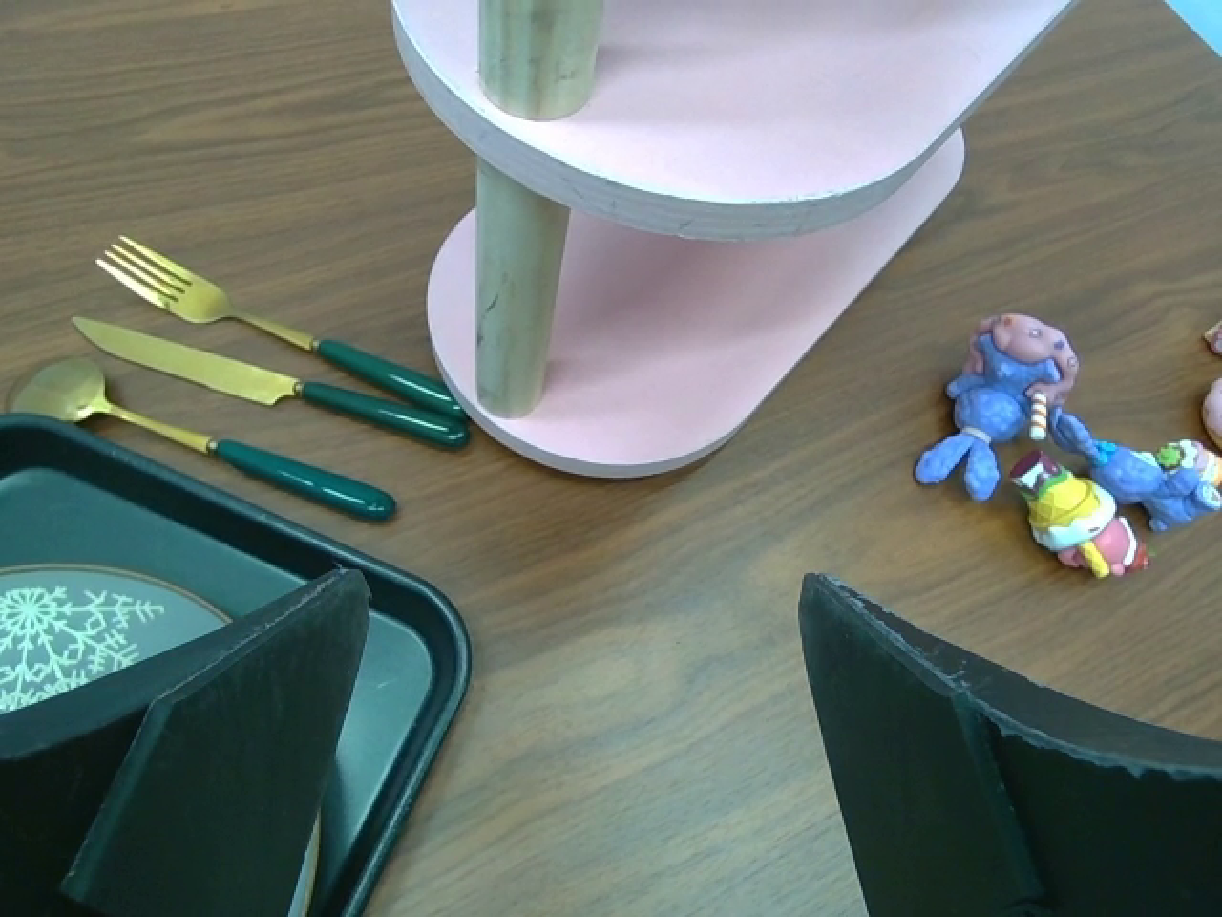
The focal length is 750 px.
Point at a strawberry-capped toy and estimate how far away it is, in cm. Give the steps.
Position in the image: (1075, 520)
Endpoints: (1017, 462), (1128, 573)
Size in the image = sqrt((1128 - 1017)^2 + (573 - 462)^2) = 157 px
Real size ≈ 7.8 cm
Depth = focal length * real size / size in the image = 750 * 7.8 / 157 = 37.3 cm
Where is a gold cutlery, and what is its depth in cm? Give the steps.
Position in the image: (146, 272)
Endpoints: (103, 254), (453, 416)
Size in the image = sqrt((453 - 103)^2 + (416 - 254)^2) = 386 px
Real size ≈ 19.8 cm
Depth = focal length * real size / size in the image = 750 * 19.8 / 386 = 38.5 cm
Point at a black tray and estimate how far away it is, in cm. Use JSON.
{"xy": [83, 501], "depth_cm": 31.7}
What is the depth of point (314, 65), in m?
0.451
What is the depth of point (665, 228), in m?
0.197
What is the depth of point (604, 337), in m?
0.366
